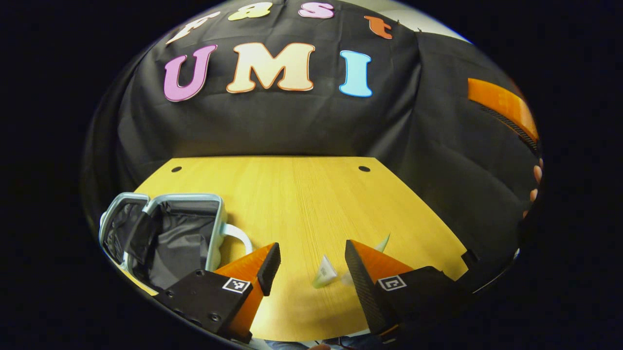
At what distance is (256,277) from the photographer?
78 millimetres

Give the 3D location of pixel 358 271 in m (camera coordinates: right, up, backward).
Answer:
(0.034, -0.076, -0.090)

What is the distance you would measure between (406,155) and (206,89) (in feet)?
3.58

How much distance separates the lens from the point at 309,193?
47.3cm

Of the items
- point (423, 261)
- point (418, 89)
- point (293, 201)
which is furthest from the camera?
point (418, 89)

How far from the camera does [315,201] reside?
44.2cm

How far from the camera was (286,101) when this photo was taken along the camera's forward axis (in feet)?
1.82

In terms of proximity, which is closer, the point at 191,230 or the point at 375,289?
the point at 375,289

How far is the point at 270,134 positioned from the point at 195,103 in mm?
393

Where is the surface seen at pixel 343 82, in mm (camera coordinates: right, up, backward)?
(136, 457, -522)

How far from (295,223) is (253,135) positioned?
1.563ft

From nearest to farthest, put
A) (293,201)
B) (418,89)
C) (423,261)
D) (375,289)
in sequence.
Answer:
(375,289), (423,261), (293,201), (418,89)

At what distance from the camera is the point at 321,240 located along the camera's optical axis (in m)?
0.32

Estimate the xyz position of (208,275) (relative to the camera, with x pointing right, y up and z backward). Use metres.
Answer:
(-0.062, -0.067, -0.061)

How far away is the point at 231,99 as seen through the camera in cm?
49.4

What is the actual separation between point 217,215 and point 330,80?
2.120ft

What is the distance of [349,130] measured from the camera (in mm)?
680

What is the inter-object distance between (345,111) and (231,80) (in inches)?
20.01

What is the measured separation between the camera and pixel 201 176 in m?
0.49

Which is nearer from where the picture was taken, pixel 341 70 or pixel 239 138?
pixel 341 70

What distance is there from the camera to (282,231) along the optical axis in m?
0.33

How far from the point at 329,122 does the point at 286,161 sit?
27.2 centimetres
